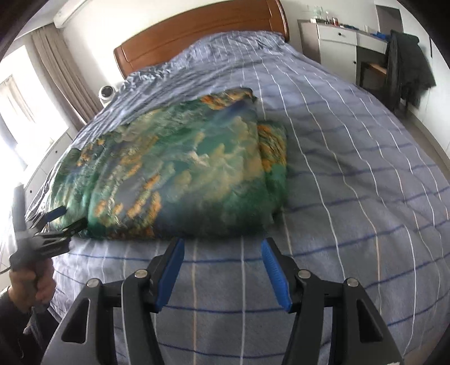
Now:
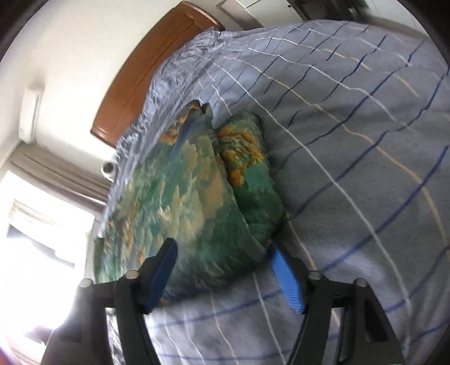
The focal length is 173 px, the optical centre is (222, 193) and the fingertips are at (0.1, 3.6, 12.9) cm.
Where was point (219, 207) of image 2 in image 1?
[255, 177]
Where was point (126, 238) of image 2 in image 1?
[128, 162]
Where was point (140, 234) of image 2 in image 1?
[154, 163]
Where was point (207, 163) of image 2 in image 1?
[253, 143]
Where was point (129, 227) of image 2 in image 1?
[135, 153]
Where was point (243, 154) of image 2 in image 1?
[275, 152]
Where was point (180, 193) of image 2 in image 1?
[224, 151]
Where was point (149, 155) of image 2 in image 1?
[182, 104]
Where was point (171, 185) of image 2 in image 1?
[215, 141]
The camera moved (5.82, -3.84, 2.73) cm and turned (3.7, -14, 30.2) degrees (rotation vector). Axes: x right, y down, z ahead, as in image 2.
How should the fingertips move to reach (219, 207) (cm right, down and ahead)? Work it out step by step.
Same point in image 1: (255, 177)
Lens distortion: small
With the camera's turn undone = (255, 177) rotated by (-3.7, 14, -30.2) degrees = (289, 160)
Parallax in x = 289 − 219 = 70 px
Pixels from centre = 289 − 222 = 67 px
Depth = (focal length × move right − pixels from centre × move ahead) / parallax = (173 × 5.82 − 67 × 2.73) / 70 = (1006.86 − 182.91) / 70 = 823.95 / 70 = 11.8 cm
Right of the camera = (x − centre x) × depth / focal length = (219 − 222) × 11.8 / 173 = -0.2 cm
Down from the camera = (y − centre y) × depth / focal length = (207 − 193) × 11.8 / 173 = 1.0 cm
Offset = (right, down, depth) − fingertips = (-0.2, 1.0, 11.8) − (0.1, 3.6, 12.9) = (-0.3, -2.6, -1.1) cm
If I closed now, would that point be between the fingertips? no
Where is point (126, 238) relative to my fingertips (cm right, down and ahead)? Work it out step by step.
Same point in image 1: (128, 162)
Lens distortion: significant, but it mostly cancels in the depth
With the camera's turn undone = (128, 162) rotated by (-3.7, 14, -30.2) degrees = (176, 211)
Parallax in x = 176 − 126 = 50 px
Pixels from centre = 176 − 222 = -46 px
Depth = (focal length × move right − pixels from centre × move ahead) / parallax = (173 × 5.82 − (-46) × 2.73) / 50 = (1006.86 − (-125.58)) / 50 = 1132.44 / 50 = 22.6 cm
Right of the camera ≈ -14.5 cm
Down from the camera ≈ 6.8 cm
Offset = (right, down, depth) − fingertips = (-14.5, 6.8, 22.6) − (0.1, 3.6, 12.9) = (-14.6, 3.2, 9.7) cm
If I closed now, would that point be between the fingertips? no
